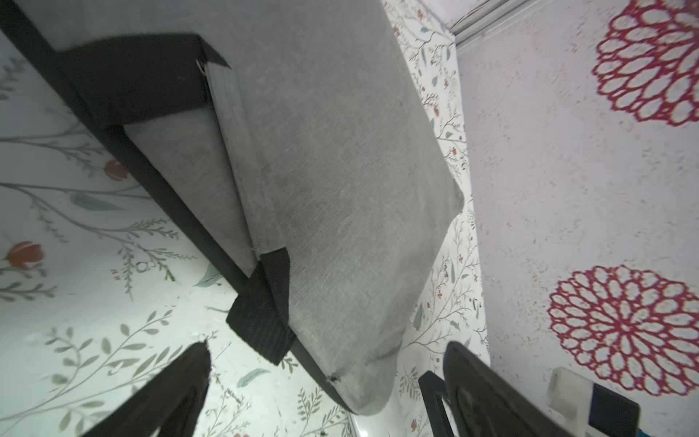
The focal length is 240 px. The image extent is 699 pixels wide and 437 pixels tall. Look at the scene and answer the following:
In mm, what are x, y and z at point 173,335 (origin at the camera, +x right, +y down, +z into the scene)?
(-96, 67, 145)

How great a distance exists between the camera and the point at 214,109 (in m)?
0.134

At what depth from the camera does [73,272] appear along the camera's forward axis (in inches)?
4.85

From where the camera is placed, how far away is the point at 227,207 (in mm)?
140

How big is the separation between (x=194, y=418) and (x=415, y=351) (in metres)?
0.254

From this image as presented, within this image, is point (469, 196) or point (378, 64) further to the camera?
point (469, 196)

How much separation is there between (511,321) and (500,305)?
3.1 centimetres

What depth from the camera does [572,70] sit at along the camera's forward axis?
40.5 cm

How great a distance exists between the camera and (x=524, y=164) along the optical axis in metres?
0.458

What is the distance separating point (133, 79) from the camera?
11.6 cm

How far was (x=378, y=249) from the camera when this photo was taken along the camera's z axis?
0.205m

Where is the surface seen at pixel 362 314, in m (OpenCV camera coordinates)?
(0.022, 0.073, 0.192)

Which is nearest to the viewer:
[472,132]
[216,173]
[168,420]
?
[168,420]

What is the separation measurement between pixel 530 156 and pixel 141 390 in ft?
1.923

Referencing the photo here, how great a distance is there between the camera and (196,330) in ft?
0.500

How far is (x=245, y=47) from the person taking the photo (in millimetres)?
152

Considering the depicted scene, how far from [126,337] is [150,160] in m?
0.091

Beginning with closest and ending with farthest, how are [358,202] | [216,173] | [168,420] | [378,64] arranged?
[168,420], [216,173], [358,202], [378,64]

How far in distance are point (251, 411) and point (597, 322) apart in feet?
1.732

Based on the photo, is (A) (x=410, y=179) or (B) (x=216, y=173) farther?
(A) (x=410, y=179)

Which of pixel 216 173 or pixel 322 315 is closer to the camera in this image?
pixel 216 173

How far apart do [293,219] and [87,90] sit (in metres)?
0.112

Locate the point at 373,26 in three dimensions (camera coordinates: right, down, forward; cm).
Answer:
(3.8, -17.2, 23.6)
